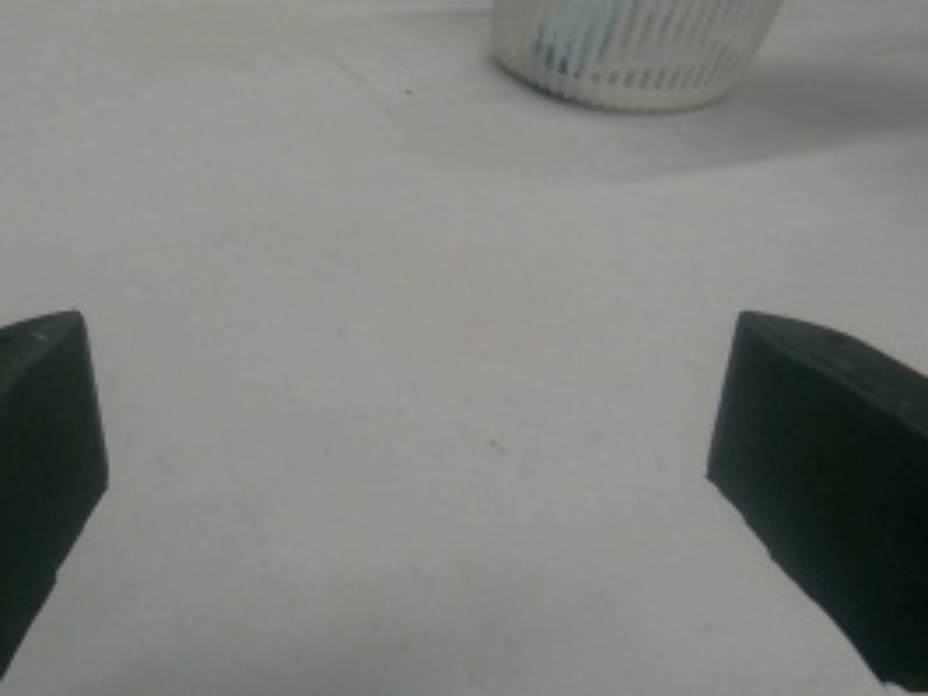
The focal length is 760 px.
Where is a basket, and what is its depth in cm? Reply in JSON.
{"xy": [635, 43], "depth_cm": 31.4}
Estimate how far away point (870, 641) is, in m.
0.078
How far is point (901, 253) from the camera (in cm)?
28.4
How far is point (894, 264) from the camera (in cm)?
27.8
